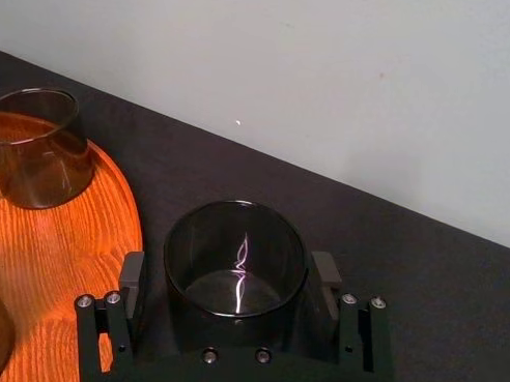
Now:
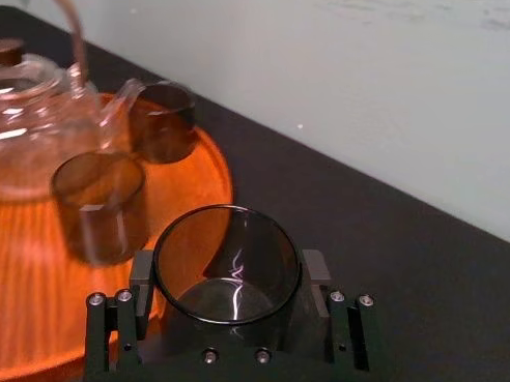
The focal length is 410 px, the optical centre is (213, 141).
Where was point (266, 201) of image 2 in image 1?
hidden
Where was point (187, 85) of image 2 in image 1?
[92, 81]
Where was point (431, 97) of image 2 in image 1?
[409, 70]
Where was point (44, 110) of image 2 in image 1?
out of view
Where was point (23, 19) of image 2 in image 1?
out of view
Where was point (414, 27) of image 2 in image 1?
out of view
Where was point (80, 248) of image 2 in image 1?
out of view
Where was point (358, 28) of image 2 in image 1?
out of view
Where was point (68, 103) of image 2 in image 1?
out of view
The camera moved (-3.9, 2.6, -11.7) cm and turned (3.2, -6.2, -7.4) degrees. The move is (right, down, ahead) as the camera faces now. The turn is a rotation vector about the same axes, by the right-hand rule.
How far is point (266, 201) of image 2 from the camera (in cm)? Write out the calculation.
Match in image 1: hidden, so can't triangulate
Estimated depth ≈ 37.9 cm
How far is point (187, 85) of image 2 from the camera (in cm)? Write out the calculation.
Match in image 1: (92, 81)
Lens distortion: small
With the camera's turn undone = (92, 81) rotated by (-3.2, 6.2, 7.4) degrees = (146, 94)
Shift in x = 146 - 187 = -41 px
Pixels from centre = 146 - 213 = -67 px
Depth = (focal length · move right - pixels from centre · move ahead) / shift = (410 · (-3.9) - (-67) · (-11.7)) / (-41) = (-1599 - 783.9) / (-41) = -2382.9 / (-41) = 58.1 cm
